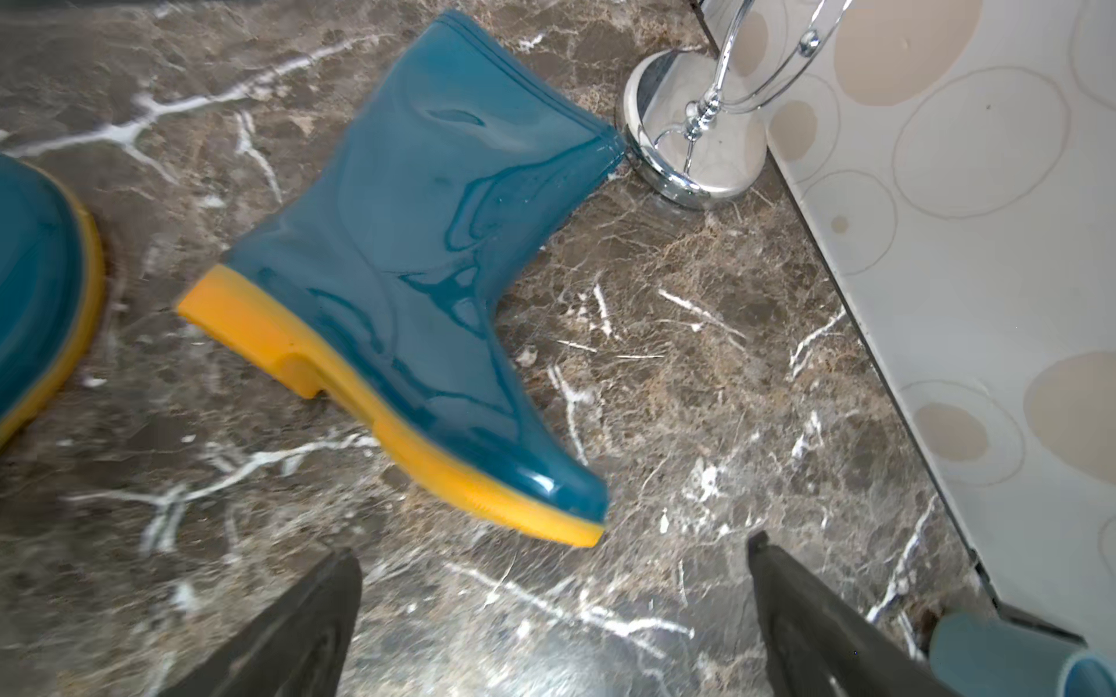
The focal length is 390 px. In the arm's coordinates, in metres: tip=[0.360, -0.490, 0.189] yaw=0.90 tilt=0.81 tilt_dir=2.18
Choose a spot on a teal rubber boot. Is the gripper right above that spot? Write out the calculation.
Teal rubber boot: at (354, 294)
Where the gripper would land: (500, 527)
Gap right in the picture ≈ -0.076 m
Gap up in the picture ≈ 0.107 m
Picture right, in the arm's axes = (cos(yaw), sin(yaw)) = (cos(0.90), sin(0.90)) = (0.622, 0.783)
Picture up, in the arm's axes = (-sin(yaw), cos(yaw)) = (-0.783, 0.622)
Move = gap right × picture right + gap up × picture up = -0.076 × (0.622, 0.783) + 0.107 × (-0.783, 0.622) = (-0.131, 0.007) m
New position = tip + move = (0.360, -0.490) + (-0.131, 0.007) = (0.229, -0.483) m
Distance to move = √((-0.131)² + 0.007²) = 0.131 m
Lined up (within 0.02 m)? 0.131 ≥ 0.02, so no
